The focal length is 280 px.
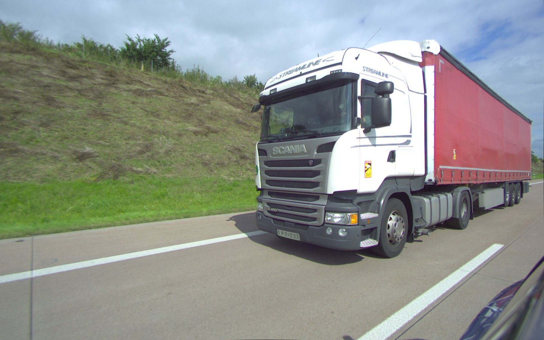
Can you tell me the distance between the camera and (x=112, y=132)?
47.2 feet

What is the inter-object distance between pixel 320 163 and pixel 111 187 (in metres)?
9.60

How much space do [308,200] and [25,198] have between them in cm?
975

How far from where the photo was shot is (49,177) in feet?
34.3

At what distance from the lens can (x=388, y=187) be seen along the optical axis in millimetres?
4700

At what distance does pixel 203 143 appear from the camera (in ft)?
56.8

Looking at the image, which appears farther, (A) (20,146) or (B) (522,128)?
(B) (522,128)

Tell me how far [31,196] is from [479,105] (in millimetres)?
14208

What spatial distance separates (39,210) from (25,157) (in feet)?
11.0

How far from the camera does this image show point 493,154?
897cm

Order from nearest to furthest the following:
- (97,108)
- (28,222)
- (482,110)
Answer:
(28,222) → (482,110) → (97,108)

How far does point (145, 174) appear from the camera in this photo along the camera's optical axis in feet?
41.6

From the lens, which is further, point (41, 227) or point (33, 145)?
point (33, 145)

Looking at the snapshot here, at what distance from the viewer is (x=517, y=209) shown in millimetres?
10515

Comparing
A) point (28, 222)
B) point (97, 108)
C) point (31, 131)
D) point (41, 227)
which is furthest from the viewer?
point (97, 108)

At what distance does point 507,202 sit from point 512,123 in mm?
2979

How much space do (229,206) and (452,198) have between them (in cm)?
659

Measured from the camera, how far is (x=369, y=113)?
480 cm

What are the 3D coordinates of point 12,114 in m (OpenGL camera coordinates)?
(-11.36, 2.22, -12.47)

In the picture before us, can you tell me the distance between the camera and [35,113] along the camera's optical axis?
13.2 m

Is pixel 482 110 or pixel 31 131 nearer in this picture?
pixel 482 110

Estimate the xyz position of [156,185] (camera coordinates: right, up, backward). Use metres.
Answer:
(-4.96, -0.78, -12.45)

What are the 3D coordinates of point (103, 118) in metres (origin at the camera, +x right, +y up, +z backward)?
(-8.81, 2.46, -15.04)
